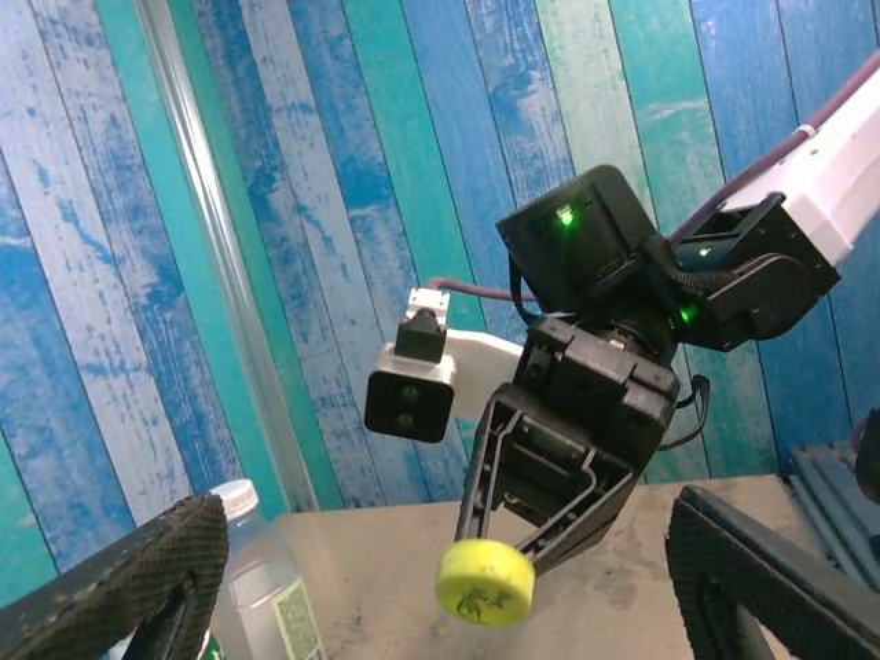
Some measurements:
Input: If the white cap at pixel (239,495) slid a bit leftward in the camera's view, would the room between it and the gripper become larger or smaller?
(1) smaller
(2) larger
Output: (2) larger
Input: Turn this photo upside down. Is the white cap at pixel (239,495) then to the right or left of the gripper?
(1) left
(2) right
Output: (2) right
Input: Would lifting the QR code straight up in the picture leave it on the right side of the image?
(1) no
(2) yes
Output: (1) no
Input: If the QR code were moved across to the opposite side of the gripper, which way would it go in the image, left or right?
(1) left
(2) right
Output: (2) right
